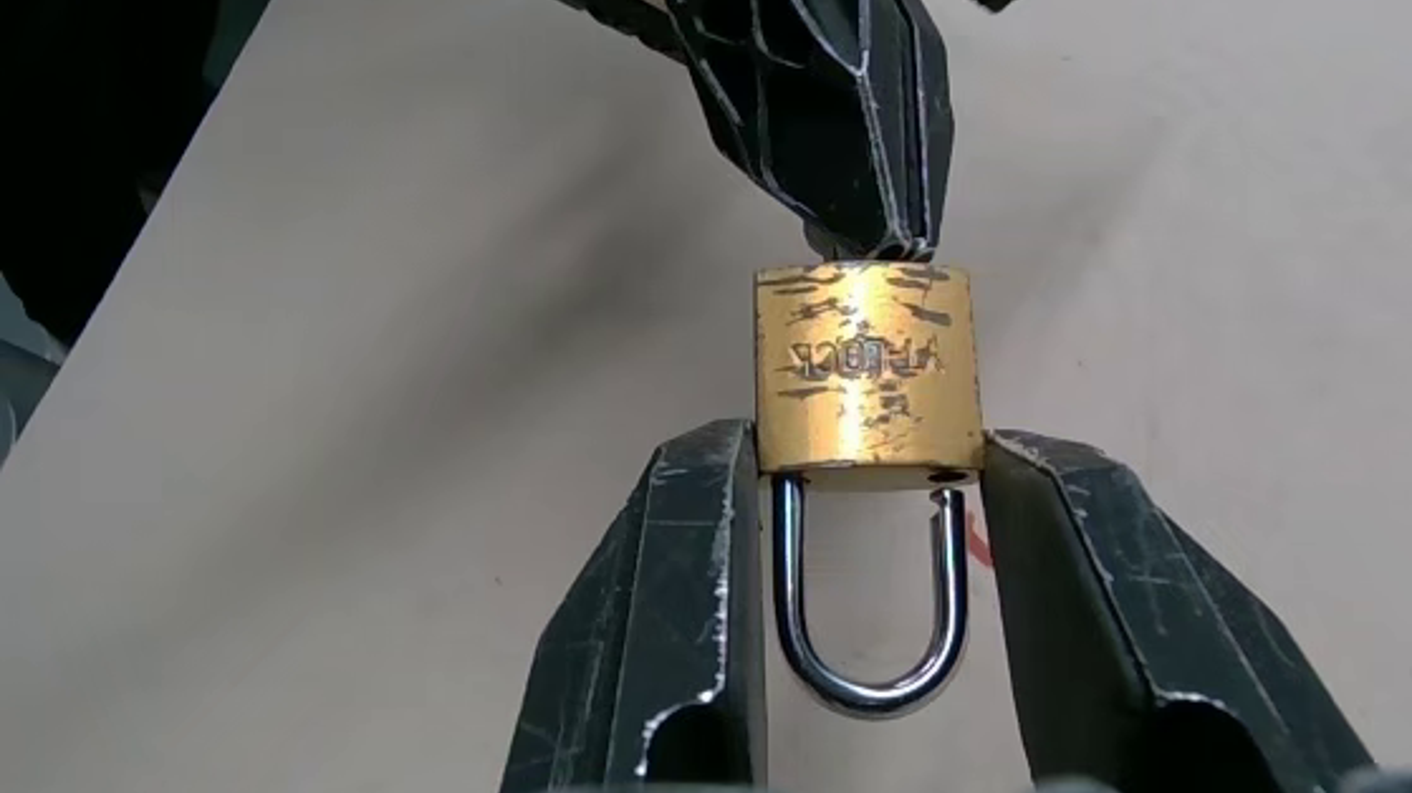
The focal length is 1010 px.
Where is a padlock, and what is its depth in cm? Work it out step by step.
Position in the image: (867, 342)
Edge pixels: (865, 262), (877, 717)
Span in pixels = √((877 − 865)² + (717 − 262)²) = 455 px
Physical span ≈ 4.7 cm
Depth = focal length × physical span / span in pixels = 1010 × 4.7 / 455 = 10.4 cm
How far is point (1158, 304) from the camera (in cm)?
26.4
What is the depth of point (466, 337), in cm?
21.2
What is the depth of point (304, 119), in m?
0.240
